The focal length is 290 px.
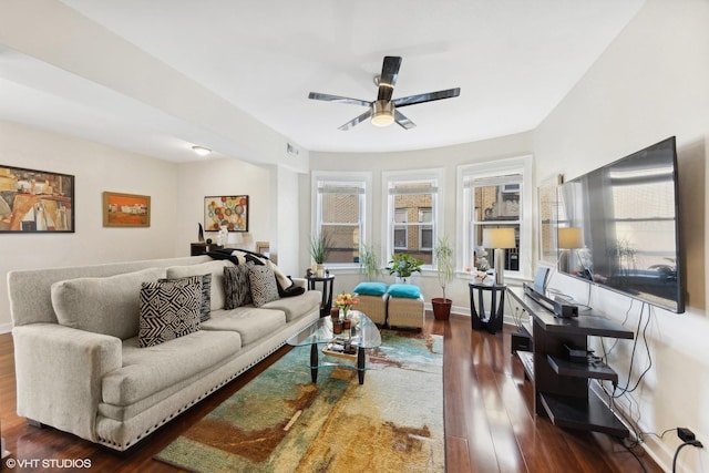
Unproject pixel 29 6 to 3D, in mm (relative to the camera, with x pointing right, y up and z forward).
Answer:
(-1886, 1336, 1659)

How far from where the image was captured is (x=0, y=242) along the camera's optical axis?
347cm

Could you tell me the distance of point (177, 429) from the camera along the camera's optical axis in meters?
1.84

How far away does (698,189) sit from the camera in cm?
142

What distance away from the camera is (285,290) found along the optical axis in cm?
349

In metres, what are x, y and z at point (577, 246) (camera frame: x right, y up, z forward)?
(1.70, -0.08, 2.18)

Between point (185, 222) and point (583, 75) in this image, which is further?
point (185, 222)

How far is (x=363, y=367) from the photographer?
2299 mm

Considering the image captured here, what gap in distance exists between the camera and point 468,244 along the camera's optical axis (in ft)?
14.7

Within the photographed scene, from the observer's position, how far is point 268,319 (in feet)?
8.97

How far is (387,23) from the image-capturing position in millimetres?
1927

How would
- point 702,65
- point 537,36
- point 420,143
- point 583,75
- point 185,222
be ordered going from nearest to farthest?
point 702,65
point 537,36
point 583,75
point 420,143
point 185,222

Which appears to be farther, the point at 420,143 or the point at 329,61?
the point at 420,143

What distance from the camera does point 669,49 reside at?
1585 millimetres

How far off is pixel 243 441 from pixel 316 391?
2.14ft

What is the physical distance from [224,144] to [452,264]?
11.9 ft

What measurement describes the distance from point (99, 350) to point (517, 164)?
466cm

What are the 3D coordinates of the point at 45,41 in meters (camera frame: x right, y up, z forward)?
(-1.86, 1.18, 1.73)

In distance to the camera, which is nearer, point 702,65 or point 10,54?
point 702,65

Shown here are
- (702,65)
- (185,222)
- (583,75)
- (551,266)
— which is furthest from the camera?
(185,222)

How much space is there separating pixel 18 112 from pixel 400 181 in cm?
494

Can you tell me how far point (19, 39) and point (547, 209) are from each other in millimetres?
4414

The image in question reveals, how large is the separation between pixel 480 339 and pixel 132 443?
3.32m
